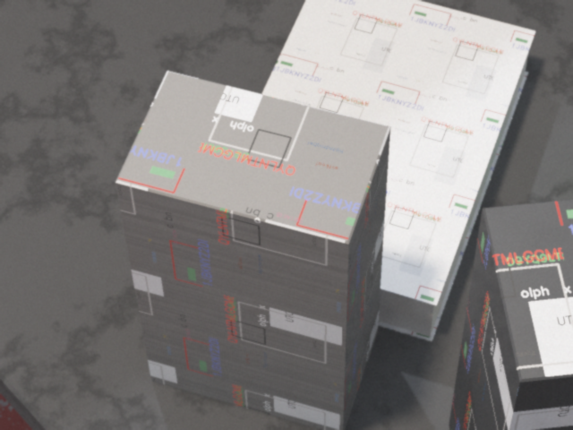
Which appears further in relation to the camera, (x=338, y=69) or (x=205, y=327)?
(x=338, y=69)

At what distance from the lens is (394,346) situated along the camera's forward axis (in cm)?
78.0

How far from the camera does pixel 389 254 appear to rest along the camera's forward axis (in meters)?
0.768

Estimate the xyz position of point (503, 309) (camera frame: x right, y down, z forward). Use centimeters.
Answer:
(7.9, 3.4, 57.9)

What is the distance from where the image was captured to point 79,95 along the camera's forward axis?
870 mm

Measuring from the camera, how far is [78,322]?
791 millimetres

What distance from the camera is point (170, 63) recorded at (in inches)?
34.70

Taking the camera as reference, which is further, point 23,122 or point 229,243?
point 23,122

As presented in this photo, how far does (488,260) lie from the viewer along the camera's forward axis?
1.971 feet

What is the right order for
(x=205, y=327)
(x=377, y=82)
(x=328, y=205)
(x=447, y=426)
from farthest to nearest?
(x=377, y=82) → (x=447, y=426) → (x=205, y=327) → (x=328, y=205)

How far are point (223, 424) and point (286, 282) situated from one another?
0.431 feet

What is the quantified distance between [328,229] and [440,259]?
0.161m

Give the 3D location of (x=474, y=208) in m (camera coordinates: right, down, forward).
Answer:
(0.096, -0.003, 0.816)

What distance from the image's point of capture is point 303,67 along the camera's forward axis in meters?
0.833

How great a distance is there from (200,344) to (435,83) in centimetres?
20.0

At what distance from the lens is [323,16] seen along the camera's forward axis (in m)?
0.852

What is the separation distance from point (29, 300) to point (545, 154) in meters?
0.280

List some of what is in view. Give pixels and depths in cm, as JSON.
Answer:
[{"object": "box", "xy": [256, 247], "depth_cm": 63.8}]
